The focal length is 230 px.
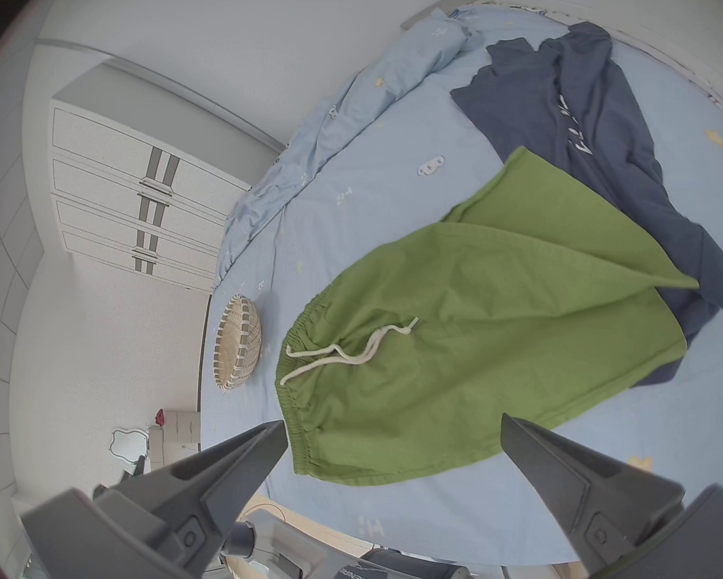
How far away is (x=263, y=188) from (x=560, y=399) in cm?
102.0

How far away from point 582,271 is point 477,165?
23.4 centimetres

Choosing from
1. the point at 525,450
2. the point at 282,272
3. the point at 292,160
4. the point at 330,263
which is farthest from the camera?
the point at 292,160

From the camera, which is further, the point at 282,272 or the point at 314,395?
the point at 282,272

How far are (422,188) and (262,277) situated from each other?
571 mm

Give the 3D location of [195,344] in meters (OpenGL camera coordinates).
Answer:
(-2.027, -0.614, -2.447)

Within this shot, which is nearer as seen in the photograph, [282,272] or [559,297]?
[559,297]

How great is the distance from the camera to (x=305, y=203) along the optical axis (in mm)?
671

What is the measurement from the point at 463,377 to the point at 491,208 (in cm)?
20.8

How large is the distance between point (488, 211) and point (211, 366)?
1.20 metres

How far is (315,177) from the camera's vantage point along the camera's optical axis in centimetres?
69.1

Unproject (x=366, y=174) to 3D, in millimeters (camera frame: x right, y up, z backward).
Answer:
(7, 257, -492)

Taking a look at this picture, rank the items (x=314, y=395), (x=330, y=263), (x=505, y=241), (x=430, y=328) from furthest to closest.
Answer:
(x=330, y=263)
(x=314, y=395)
(x=430, y=328)
(x=505, y=241)

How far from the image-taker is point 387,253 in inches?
11.22

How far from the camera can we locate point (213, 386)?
0.87 m

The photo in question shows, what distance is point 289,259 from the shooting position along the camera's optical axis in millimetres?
622

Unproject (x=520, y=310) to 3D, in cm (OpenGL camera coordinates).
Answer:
(15.8, -1.9, -19.6)

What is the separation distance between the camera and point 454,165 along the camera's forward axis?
0.33 meters

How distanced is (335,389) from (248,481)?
0.988ft

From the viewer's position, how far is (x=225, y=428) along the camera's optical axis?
67.8 centimetres

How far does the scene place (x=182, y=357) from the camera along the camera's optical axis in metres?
2.36

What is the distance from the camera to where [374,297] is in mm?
264

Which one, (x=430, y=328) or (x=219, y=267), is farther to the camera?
(x=219, y=267)
